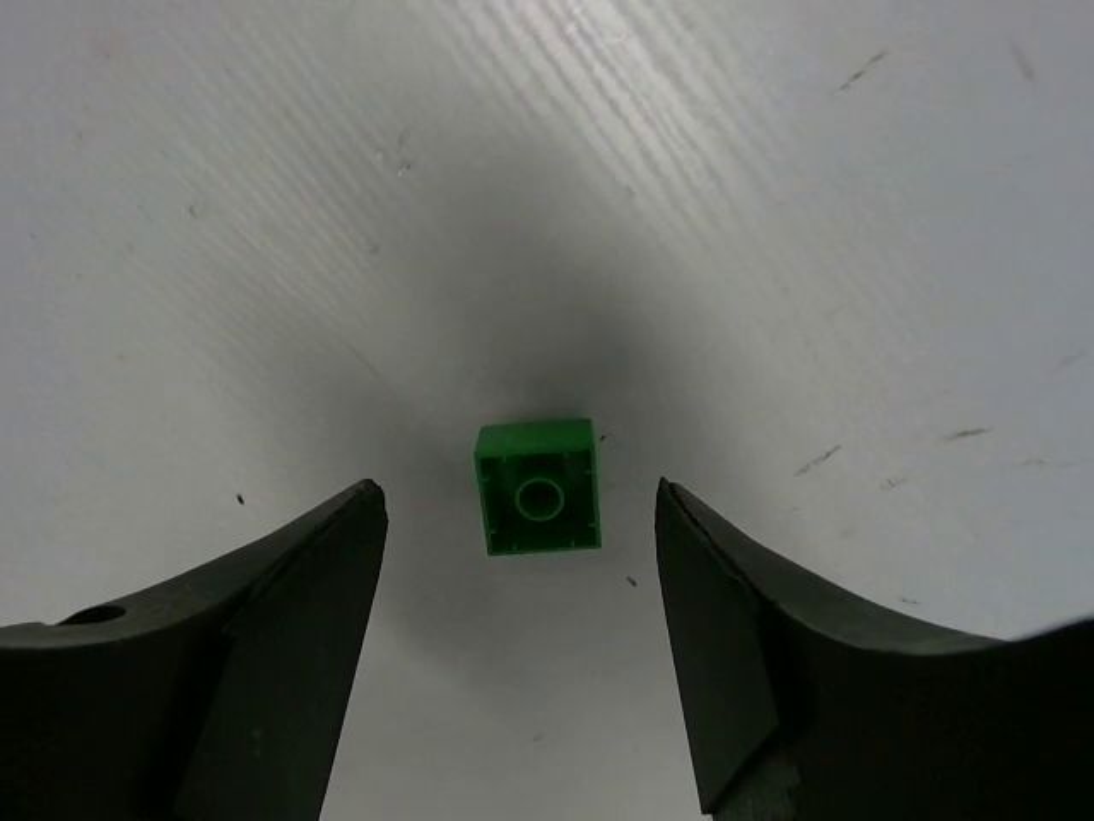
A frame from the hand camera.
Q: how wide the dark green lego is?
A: 3.1 cm.
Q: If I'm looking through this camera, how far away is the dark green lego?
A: 18.1 cm.
